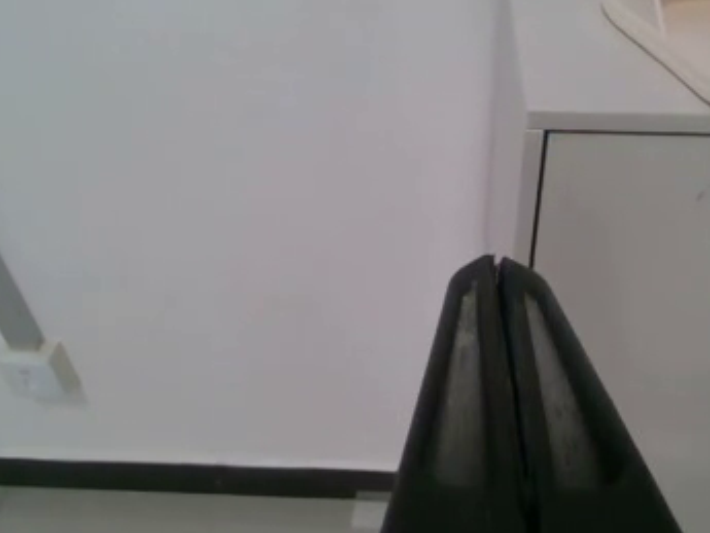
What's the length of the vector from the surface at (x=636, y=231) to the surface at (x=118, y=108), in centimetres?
About 46 centimetres.
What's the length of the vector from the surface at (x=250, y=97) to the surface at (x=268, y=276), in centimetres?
About 18 centimetres.
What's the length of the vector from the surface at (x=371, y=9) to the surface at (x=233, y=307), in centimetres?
About 34 centimetres.
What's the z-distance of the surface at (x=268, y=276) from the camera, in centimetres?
The surface at (x=268, y=276) sits about 69 centimetres away.
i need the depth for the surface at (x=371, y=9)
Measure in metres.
0.54 metres from the camera.
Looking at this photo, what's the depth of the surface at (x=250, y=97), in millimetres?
Maybe 589 millimetres.
